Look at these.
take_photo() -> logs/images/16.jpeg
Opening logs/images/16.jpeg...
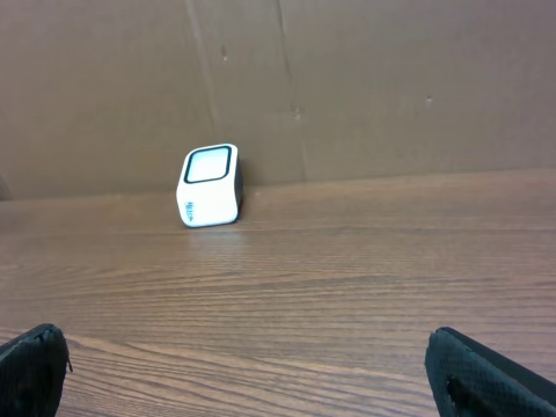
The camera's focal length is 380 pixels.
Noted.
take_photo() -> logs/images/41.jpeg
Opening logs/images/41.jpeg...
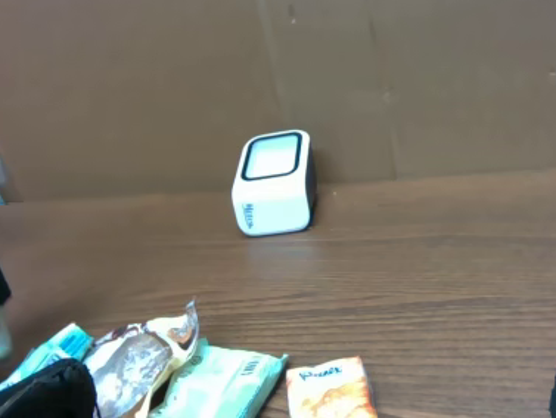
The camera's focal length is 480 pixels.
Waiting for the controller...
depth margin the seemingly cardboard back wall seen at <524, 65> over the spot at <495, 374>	20.1 cm
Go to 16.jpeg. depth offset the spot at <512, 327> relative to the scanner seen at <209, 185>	-22.8 cm
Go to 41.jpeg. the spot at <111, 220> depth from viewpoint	75.4 cm
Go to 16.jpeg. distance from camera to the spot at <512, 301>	33.6 cm
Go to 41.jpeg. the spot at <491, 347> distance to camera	32.3 cm
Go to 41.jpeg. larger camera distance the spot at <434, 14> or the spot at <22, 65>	the spot at <22, 65>
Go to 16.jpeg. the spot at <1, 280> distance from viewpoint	51.7 cm
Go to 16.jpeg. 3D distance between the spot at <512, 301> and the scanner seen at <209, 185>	38.0 cm
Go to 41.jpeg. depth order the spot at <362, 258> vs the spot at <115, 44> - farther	the spot at <115, 44>
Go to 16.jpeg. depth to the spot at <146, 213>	64.3 cm
